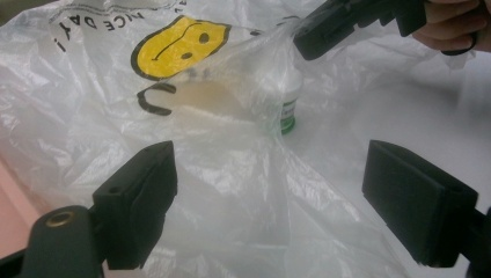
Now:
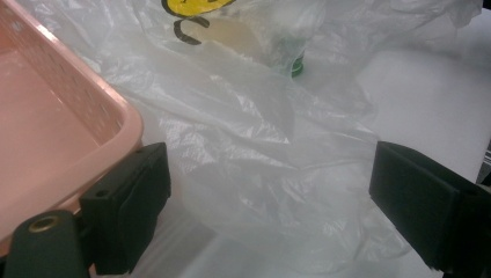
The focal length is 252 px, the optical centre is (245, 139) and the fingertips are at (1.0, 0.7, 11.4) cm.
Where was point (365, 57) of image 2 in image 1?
[359, 99]
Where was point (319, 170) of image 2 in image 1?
[319, 256]
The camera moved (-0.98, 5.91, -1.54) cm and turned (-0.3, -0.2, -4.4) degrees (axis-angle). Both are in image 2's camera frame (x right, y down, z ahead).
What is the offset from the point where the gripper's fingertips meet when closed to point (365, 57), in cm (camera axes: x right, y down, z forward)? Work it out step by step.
Same point in image 1: (359, 99)
Lens distortion: small
Without the rotation = (359, 99) rotated by (0.3, 0.2, 4.4) degrees = (363, 107)
Disparity in y = 107 - 57 = 50 px
Pixels from centre = 107 - 139 = -32 px
Depth = (focal length · move down - pixels from centre · move ahead) / disparity = (252 · 5.91 - (-32) · (-1.54)) / 50 = (1489.32 - 49.28) / 50 = 1440.04 / 50 = 28.8 cm
Right of the camera = (x - centre x) · depth / focal length = (365 - 245) · 28.8 / 252 = 13.7 cm
Down from the camera = (y - centre y) · depth / focal length = (57 - 139) · 28.8 / 252 = -9.4 cm
From the fingertips = (right, down, depth) - fingertips = (13.7, -9.4, 28.8) - (1.0, 0.7, 11.4) = (12.7, -10.1, 17.4) cm
Between the fingers? no
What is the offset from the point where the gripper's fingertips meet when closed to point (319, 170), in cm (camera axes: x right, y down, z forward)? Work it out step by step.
Same point in image 1: (319, 256)
Lens distortion: small
Without the rotation = (319, 256) rotated by (0.3, 0.2, 4.4) degrees = (311, 260)
Disparity in y = 260 - 170 = 90 px
Pixels from centre = 260 - 139 = 121 px
Depth = (focal length · move down - pixels from centre · move ahead) / disparity = (252 · 5.91 - 121 · (-1.54)) / 90 = (1489.32 - (-186.34)) / 90 = 1675.66 / 90 = 18.6 cm
Right of the camera = (x - centre x) · depth / focal length = (319 - 245) · 18.6 / 252 = 5.5 cm
Down from the camera = (y - centre y) · depth / focal length = (170 - 139) · 18.6 / 252 = 2.3 cm
From the fingertips = (right, down, depth) - fingertips = (5.5, 2.3, 18.6) - (1.0, 0.7, 11.4) = (4.5, 1.6, 7.2) cm
Between the fingers? no
